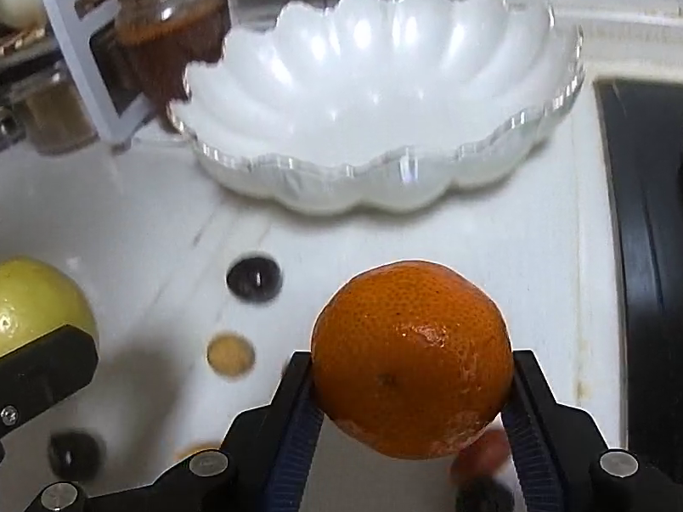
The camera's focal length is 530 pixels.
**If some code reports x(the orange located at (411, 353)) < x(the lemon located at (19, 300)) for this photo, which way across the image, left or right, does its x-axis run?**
left

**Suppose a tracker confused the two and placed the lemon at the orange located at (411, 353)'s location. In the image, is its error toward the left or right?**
right

